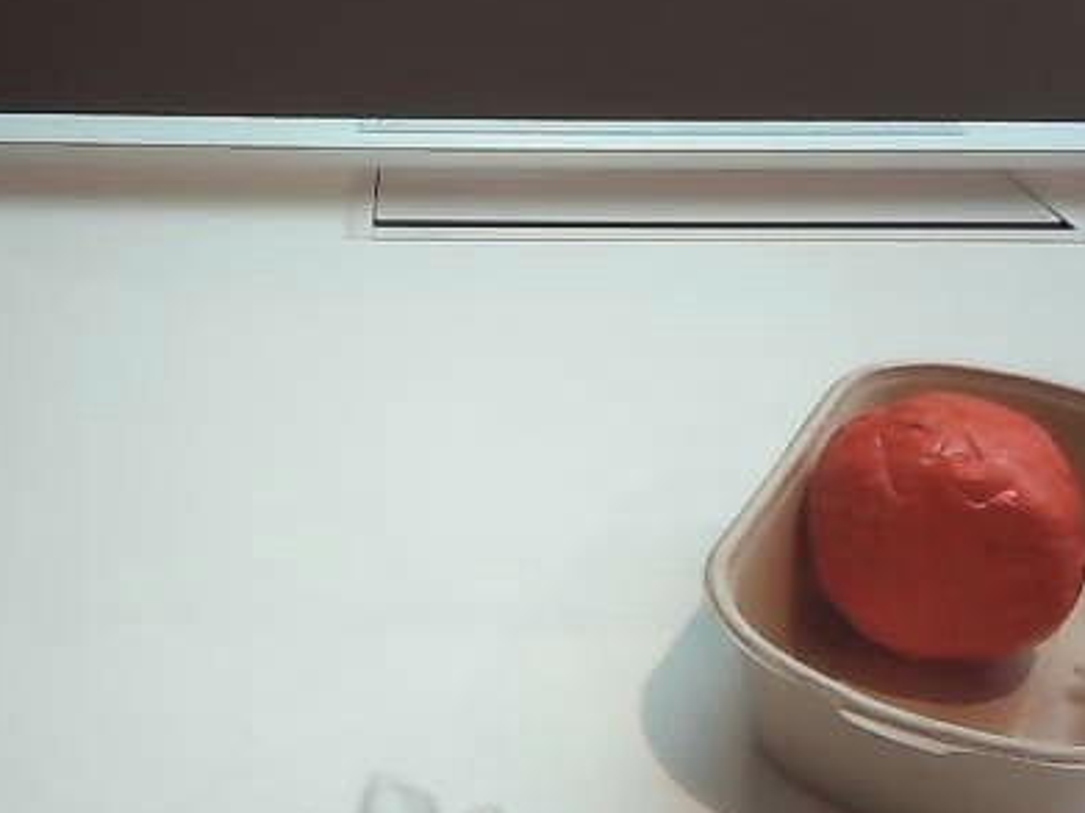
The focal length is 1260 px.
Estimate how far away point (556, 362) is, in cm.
53.7
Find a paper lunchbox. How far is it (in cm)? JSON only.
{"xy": [875, 731], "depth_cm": 27.3}
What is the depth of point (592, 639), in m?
0.374
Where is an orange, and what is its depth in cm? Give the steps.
Position in the image: (950, 523)
Opposite edges: (946, 392), (946, 661)
Apparent span = 661 − 392 = 269 px
Real span ≈ 7.3 cm
Depth = focal length × real span ÷ apparent span = 1260 × 7.3 ÷ 269 = 34.2 cm
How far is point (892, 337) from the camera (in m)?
0.564
